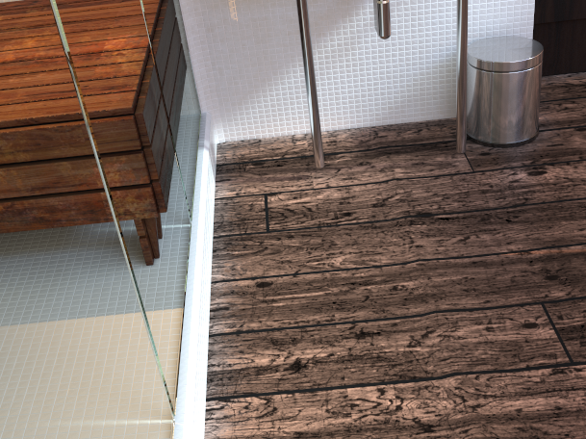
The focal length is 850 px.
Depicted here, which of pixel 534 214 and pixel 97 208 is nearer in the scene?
pixel 97 208

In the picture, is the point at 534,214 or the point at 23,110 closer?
the point at 23,110

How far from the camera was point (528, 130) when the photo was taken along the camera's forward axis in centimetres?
255

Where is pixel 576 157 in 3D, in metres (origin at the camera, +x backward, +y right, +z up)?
(-2.47, 0.82, 0.18)

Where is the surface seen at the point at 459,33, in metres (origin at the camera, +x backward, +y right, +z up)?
(-2.26, 0.44, 0.49)

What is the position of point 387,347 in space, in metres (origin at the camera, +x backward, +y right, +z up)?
(-1.85, 0.20, -0.28)

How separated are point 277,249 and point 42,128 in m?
1.31

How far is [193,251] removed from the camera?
201 centimetres

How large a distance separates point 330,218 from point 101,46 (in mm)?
1117

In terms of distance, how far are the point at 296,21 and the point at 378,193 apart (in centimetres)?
59

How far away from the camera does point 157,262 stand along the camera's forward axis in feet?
5.09

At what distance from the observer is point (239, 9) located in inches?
99.2

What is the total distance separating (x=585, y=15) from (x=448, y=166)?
82cm

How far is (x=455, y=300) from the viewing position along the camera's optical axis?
6.44ft

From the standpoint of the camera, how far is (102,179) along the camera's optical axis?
1198 mm

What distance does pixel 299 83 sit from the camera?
2669 millimetres

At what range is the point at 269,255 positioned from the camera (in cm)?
219

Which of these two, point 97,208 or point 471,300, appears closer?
point 97,208

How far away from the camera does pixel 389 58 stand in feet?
8.65

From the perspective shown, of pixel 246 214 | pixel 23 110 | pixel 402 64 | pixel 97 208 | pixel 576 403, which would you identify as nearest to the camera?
pixel 23 110

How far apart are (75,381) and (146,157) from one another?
27.5 inches

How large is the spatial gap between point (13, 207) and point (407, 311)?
4.18ft

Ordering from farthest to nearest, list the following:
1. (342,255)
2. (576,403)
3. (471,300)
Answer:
(342,255)
(471,300)
(576,403)
